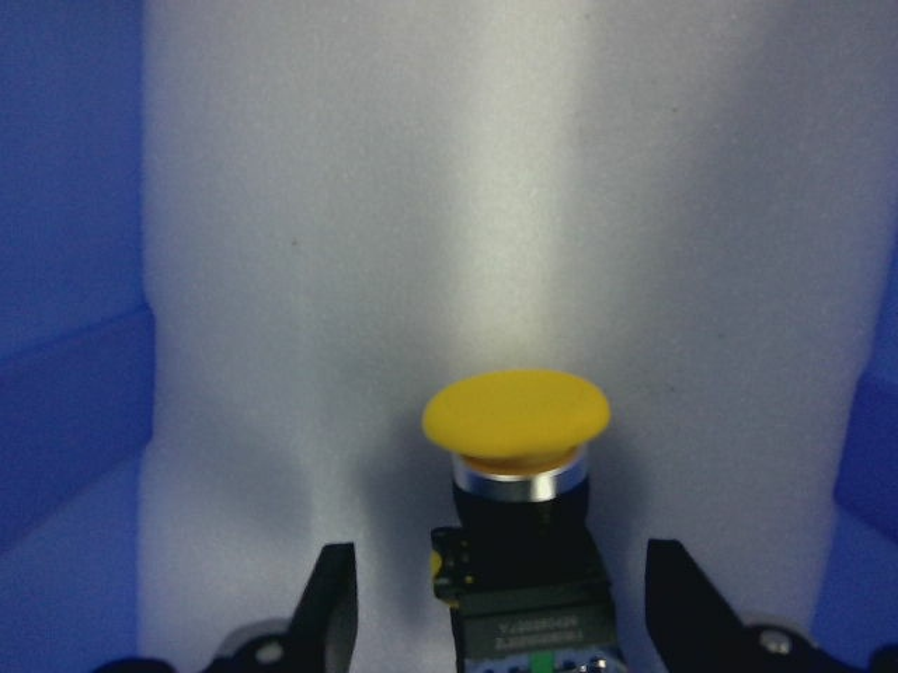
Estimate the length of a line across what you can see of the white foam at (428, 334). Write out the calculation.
Physical span ~ 17.0 cm
Endpoints: (159, 334), (871, 336)
Span in the image = sqrt((871 - 159)**2 + (336 - 334)**2) = 712 px
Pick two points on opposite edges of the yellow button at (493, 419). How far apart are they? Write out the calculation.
Physical span ~ 4.2 cm
Endpoints: (423, 419), (609, 419)
Span in the image = 609 - 423 = 186 px
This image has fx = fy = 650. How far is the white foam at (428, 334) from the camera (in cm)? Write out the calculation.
Depth = focal length * physical span / span in the image = 650 * 17.0 / 712 = 15.5 cm
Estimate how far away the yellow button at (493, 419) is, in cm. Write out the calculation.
Depth = focal length * physical span / span in the image = 650 * 4.2 / 186 = 14.7 cm
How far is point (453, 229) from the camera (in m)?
0.151
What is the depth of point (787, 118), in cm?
14.8
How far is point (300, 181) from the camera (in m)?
0.148
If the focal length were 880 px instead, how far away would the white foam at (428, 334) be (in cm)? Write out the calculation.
Depth = focal length * physical span / span in the image = 880 * 17.0 / 712 = 21.0 cm
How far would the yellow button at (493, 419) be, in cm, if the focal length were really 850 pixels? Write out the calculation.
Depth = focal length * physical span / span in the image = 850 * 4.2 / 186 = 19.2 cm
